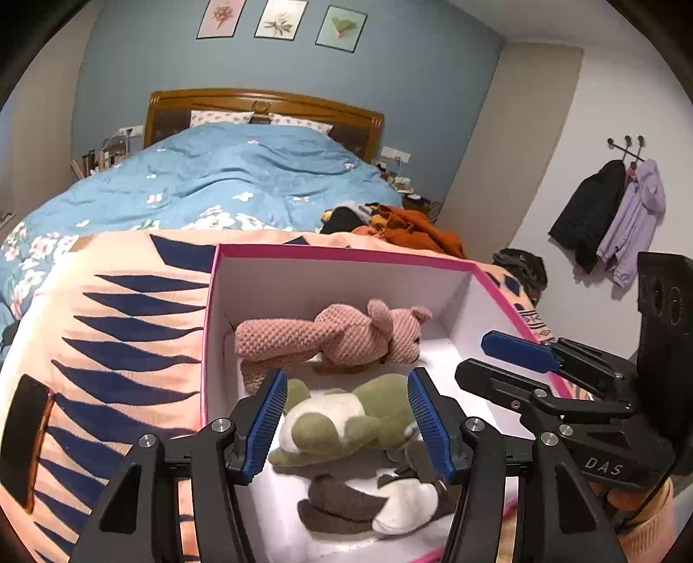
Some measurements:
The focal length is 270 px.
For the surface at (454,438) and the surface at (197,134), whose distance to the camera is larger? The surface at (197,134), it's more distant.
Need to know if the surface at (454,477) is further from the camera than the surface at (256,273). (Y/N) N
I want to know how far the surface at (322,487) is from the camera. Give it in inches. 5.8 in, roughly.
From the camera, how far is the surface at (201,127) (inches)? Around 46.5 in.
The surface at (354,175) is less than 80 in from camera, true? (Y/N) Y
